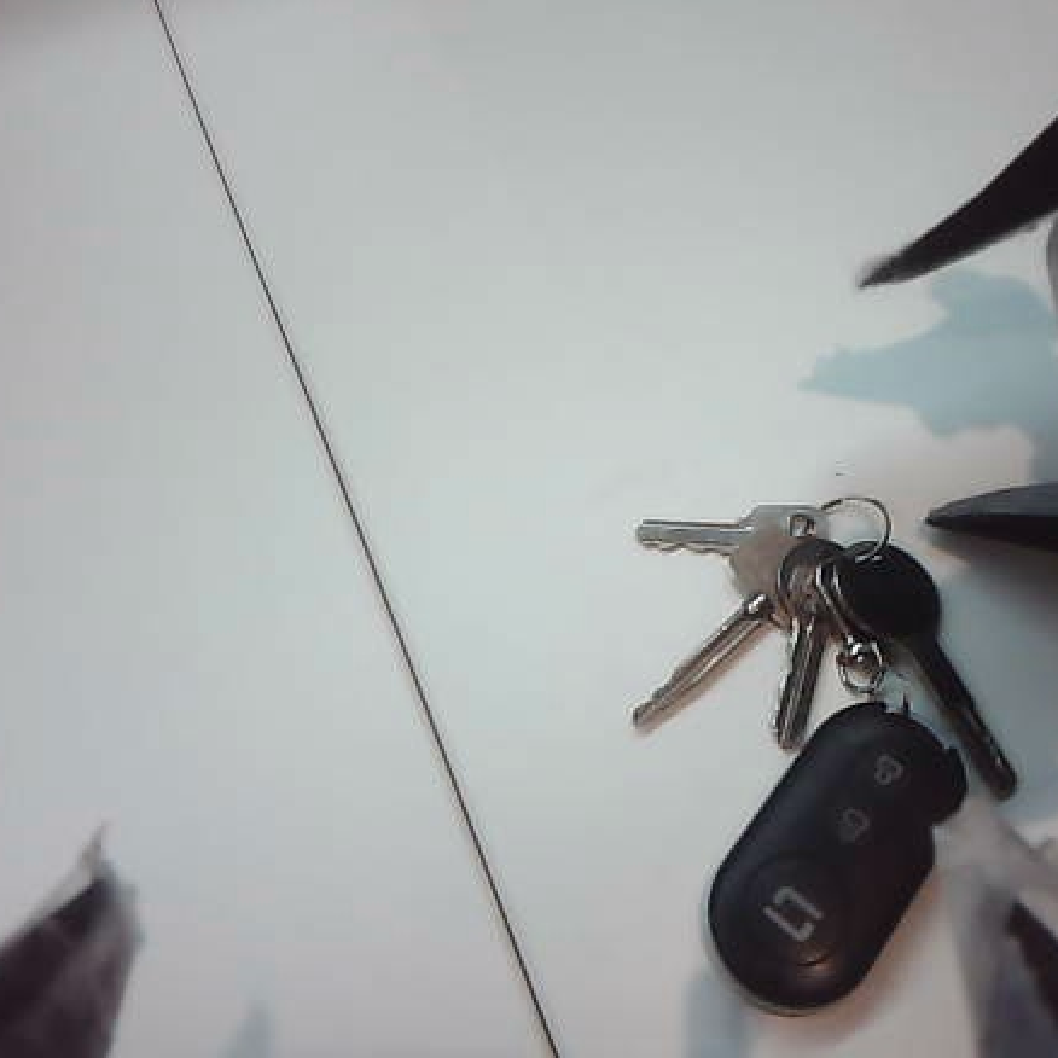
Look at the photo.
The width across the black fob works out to 0.035m.
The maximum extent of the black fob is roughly 0.069m.
